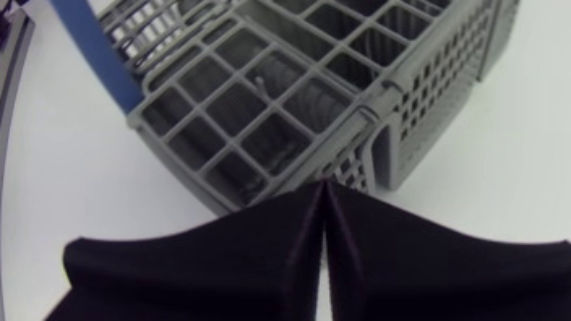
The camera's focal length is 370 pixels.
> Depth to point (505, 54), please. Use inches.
Approximately 9.0 in.
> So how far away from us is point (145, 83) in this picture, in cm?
Approximately 13.8 cm.
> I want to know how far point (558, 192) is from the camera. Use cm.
Approximately 18.2 cm.
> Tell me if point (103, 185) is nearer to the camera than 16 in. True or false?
True.
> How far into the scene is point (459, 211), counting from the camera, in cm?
Approximately 19.8 cm.
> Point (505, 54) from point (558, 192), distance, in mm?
Approximately 112 mm.
